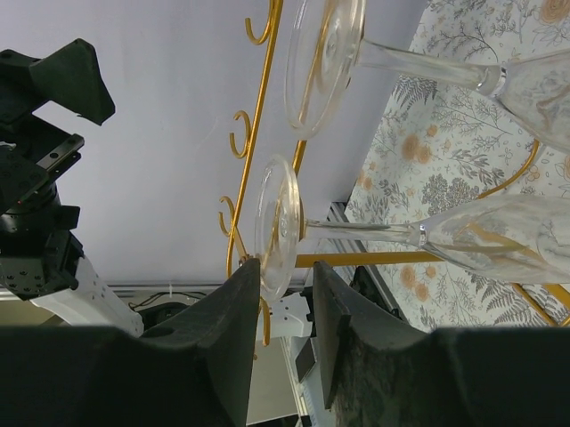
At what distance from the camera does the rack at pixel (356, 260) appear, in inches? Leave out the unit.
11.1
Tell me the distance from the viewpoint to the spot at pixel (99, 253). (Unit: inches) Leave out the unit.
32.0
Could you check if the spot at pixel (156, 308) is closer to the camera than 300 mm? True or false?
False.
